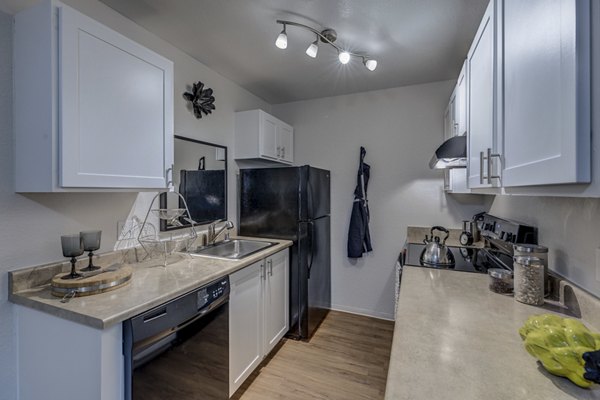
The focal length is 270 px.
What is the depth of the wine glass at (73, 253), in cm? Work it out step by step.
Endpoints: (72, 234), (74, 278)
Real span: about 20.6 cm
Span in the image = sqrt((74 - 72)^2 + (278 - 234)^2) = 44 px
Distance = focal length * real span / span in the image = 270 * 20.6 / 44 = 126.4 cm
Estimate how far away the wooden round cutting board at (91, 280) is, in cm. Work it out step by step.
Endpoints: (50, 288), (132, 275)
Real span: about 37.2 cm
Span in the image = sqrt((132 - 50)^2 + (288 - 275)^2) = 83 px
Distance = focal length * real span / span in the image = 270 * 37.2 / 83 = 121.0 cm
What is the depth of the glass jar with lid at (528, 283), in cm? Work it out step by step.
Endpoints: (528, 255), (528, 304)
Real span: about 21.0 cm
Span in the image = 304 - 255 = 49 px
Distance = focal length * real span / span in the image = 270 * 21.0 / 49 = 115.7 cm
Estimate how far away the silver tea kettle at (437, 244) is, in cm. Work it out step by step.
Endpoints: (437, 225), (437, 268)
Real span: about 28.4 cm
Span in the image = 268 - 225 = 43 px
Distance = focal length * real span / span in the image = 270 * 28.4 / 43 = 178.3 cm
